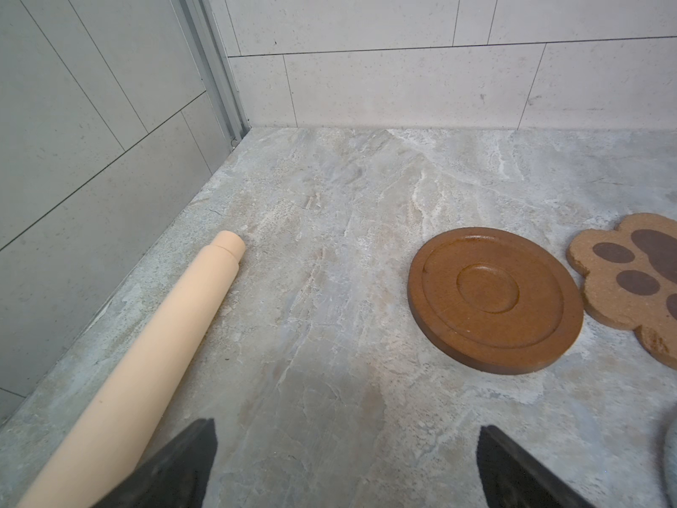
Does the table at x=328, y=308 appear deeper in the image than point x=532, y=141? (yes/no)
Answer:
no
